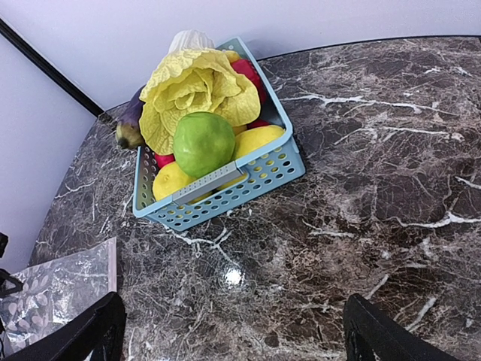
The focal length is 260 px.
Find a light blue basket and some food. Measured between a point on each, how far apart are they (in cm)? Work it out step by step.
Light blue basket: at (274, 165), depth ≈ 27.3 cm
Food: at (204, 138), depth ≈ 25.1 cm
Difference in the image plane ≈ 7.7 cm
Depth difference = 27.3 − 25.1 = 2.2 cm
Distance = √(difference in the image plane² + depth difference²) = √(7.7² + 2.2²) = 8.0 cm
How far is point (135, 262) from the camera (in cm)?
37.3
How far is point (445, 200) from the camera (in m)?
0.20
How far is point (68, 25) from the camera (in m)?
0.53
